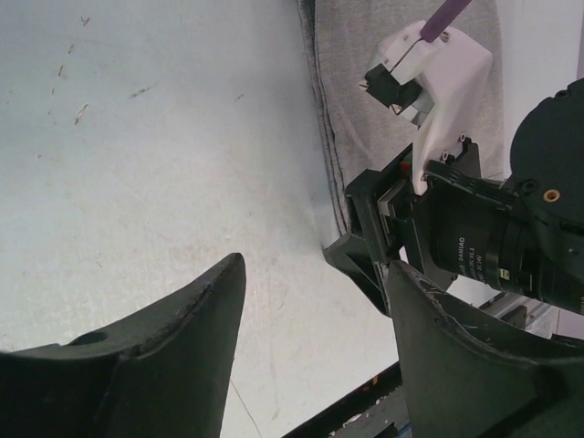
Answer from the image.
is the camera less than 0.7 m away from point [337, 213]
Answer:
Yes
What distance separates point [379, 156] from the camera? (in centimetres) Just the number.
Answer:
33.7
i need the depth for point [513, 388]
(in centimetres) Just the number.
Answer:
5.1
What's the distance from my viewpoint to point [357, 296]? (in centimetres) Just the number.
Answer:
34.6
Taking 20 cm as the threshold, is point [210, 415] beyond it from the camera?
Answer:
No
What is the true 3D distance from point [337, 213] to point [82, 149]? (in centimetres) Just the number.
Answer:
18.3
